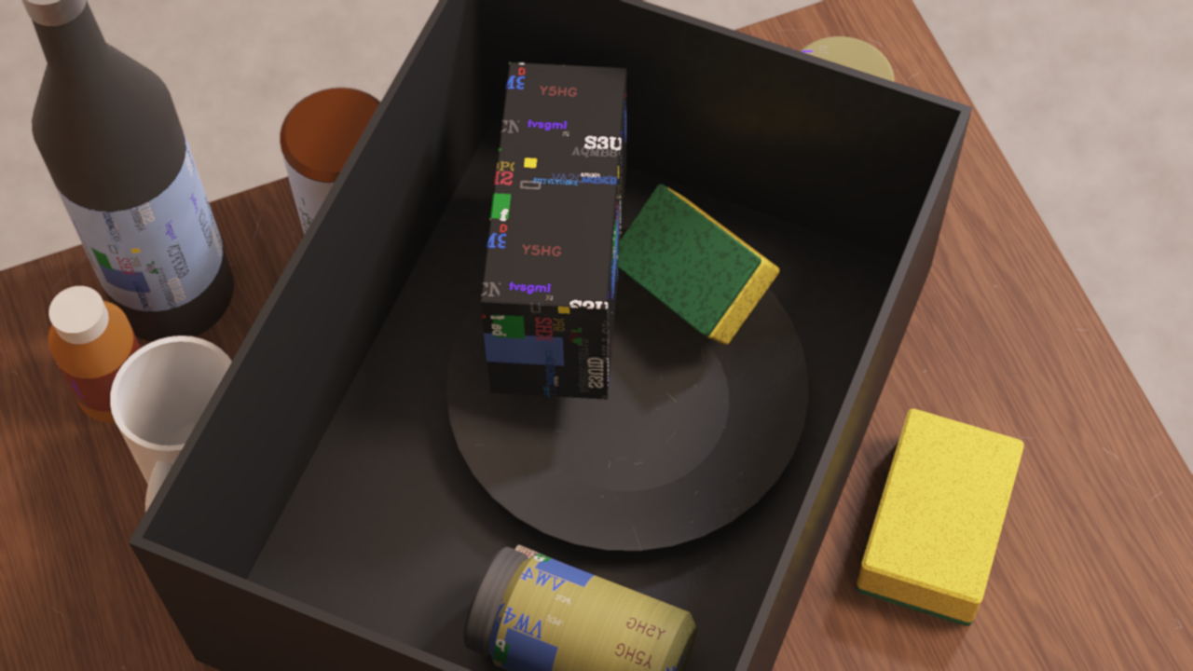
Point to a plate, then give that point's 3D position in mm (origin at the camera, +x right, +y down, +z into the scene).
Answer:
(651, 434), at (32, 58, 1172)

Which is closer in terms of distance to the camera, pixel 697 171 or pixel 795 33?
pixel 697 171

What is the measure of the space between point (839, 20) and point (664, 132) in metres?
0.182

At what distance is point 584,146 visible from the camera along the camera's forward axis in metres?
1.110

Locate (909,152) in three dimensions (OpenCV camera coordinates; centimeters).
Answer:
(17.8, -10.4, 113.3)

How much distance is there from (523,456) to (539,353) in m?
0.088

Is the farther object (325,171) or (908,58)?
(908,58)

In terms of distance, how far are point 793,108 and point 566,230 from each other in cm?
16.1

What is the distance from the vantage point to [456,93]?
3.922 ft

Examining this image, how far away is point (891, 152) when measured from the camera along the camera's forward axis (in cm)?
114.0

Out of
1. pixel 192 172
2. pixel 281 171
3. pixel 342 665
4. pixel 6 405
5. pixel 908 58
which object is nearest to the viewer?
pixel 342 665

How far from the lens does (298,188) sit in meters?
1.152

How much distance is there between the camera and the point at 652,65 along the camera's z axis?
116.2 centimetres

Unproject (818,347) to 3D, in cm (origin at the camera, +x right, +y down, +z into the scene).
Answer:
(13.4, 0.7, 120.3)

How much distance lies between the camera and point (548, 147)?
1.110m

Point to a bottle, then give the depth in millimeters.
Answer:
(89, 347), 1123 millimeters

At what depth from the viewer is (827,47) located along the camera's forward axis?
1.196 meters

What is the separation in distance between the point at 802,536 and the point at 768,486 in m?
0.159

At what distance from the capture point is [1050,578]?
1.132m
